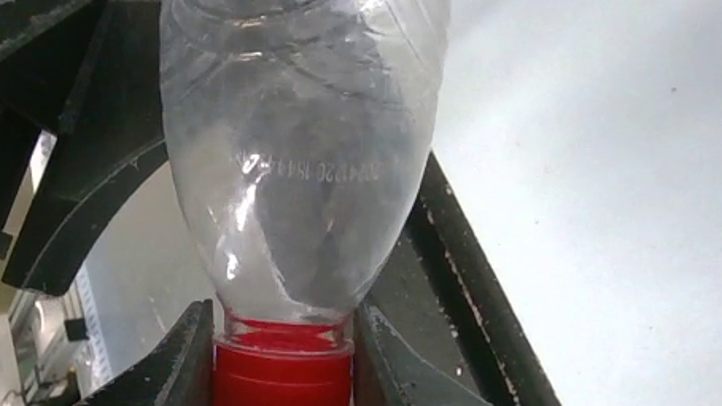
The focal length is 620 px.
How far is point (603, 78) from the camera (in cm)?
25.9
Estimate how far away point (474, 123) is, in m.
0.310
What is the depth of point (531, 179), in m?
0.287
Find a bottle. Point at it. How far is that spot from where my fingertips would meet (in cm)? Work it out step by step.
Where the fingertips would meet: pixel (288, 311), depth ≈ 14.9 cm
Bottle: pixel (306, 23), depth ≈ 12.2 cm
Forward = object depth - fingertip depth = 12.2 - 14.9 = -2.7 cm
Right of the fingertips ≈ 0.4 cm
Down from the fingertips ≈ -5.9 cm
Total distance = sqrt(forward^2 + right^2 + down^2) = sqrt((-2.7)^2 + 0.4^2 + (-5.9)^2) = 6.5 cm
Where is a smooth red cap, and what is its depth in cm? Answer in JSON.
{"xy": [277, 395], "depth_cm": 12.5}
